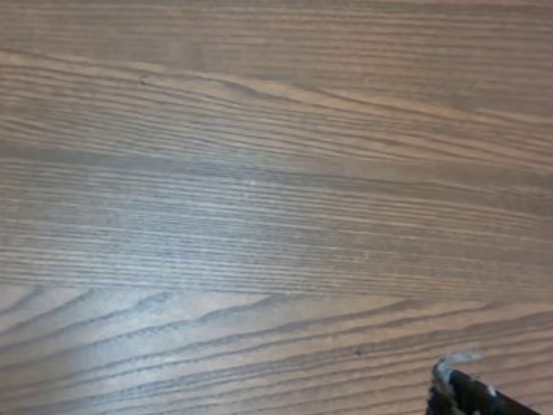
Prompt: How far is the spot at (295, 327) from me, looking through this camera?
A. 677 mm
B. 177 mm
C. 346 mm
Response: C

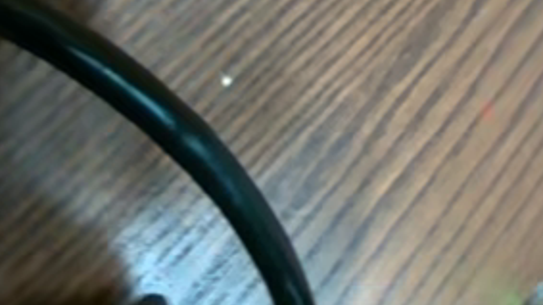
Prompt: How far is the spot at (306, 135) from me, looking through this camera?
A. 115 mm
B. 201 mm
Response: A

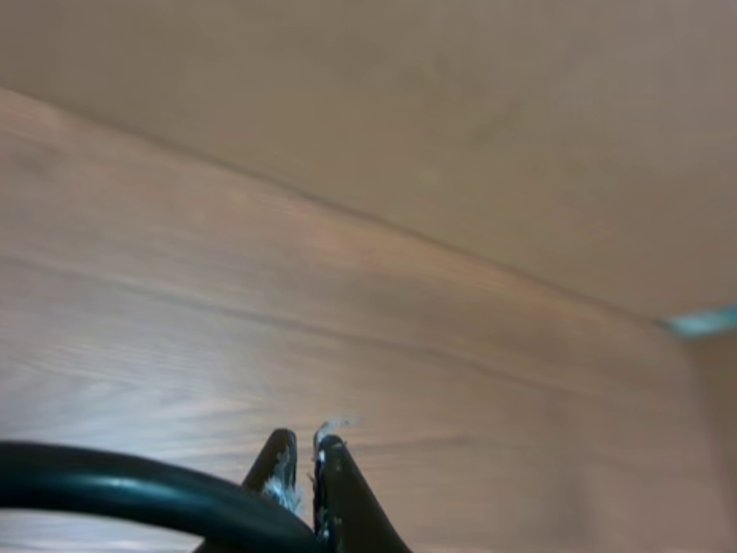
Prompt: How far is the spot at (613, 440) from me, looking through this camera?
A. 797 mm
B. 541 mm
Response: A

